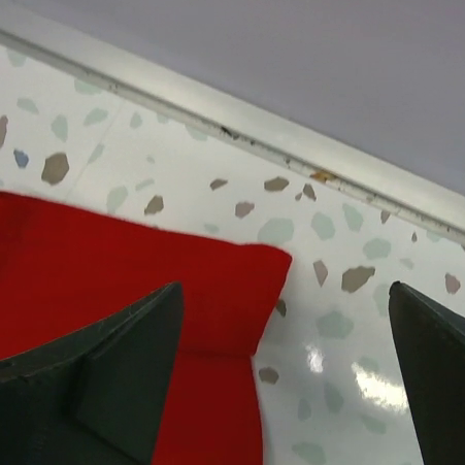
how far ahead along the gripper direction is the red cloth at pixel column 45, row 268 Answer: 4 centimeters
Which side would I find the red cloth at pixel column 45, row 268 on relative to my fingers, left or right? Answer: left
